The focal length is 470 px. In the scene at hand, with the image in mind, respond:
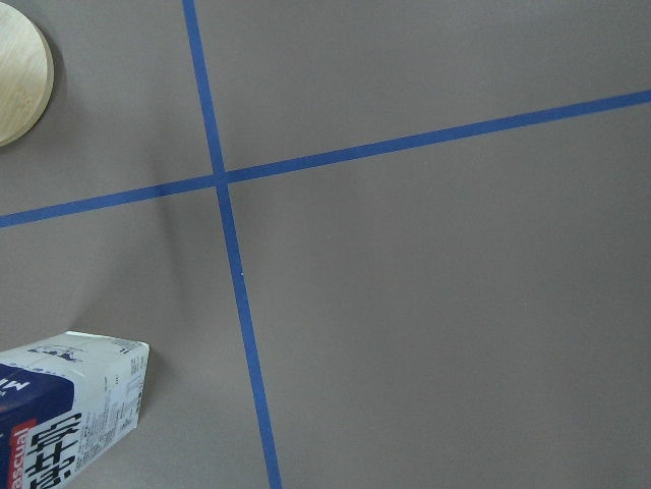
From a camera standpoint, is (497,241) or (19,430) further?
(497,241)

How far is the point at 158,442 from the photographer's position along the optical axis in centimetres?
39.8

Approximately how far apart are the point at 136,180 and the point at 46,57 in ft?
0.412

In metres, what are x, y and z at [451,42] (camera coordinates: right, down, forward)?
(0.104, -0.170, 0.392)

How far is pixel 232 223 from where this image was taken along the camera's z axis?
397mm

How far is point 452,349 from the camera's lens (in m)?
0.390

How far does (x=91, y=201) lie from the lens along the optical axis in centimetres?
40.1

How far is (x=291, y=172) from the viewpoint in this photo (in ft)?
1.298

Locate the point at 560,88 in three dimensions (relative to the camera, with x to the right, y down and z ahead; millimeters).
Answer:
(193, -131, 389)

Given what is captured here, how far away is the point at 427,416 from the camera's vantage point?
1.282ft

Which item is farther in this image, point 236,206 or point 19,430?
point 236,206

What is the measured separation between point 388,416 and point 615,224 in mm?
244

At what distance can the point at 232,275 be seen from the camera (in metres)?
0.397

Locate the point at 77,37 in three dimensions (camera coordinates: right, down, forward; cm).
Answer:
(-21.2, -17.9, 40.3)

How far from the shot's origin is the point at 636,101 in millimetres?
386

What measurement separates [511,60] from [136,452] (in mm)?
453

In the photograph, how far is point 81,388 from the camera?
299mm

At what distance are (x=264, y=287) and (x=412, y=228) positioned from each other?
13.2 cm

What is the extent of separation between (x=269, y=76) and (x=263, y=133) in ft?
0.157

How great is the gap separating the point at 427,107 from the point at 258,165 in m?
0.148
